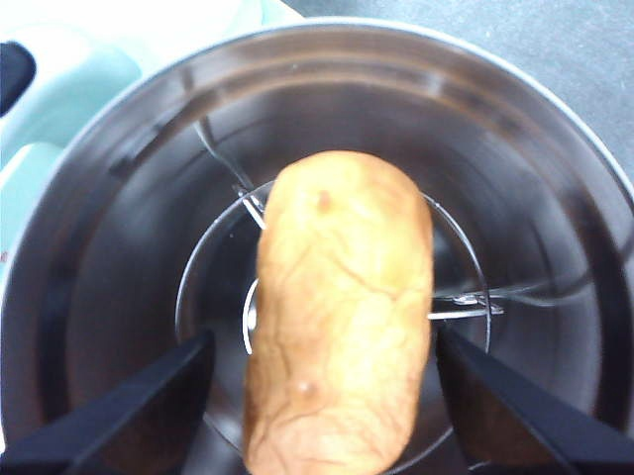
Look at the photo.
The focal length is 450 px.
point [249, 405] depth value:
11.1 cm
point [386, 383] observed depth:
10.5 cm
measured depth of point [479, 339]:
15.8 cm
point [96, 237] depth value:
12.1 cm
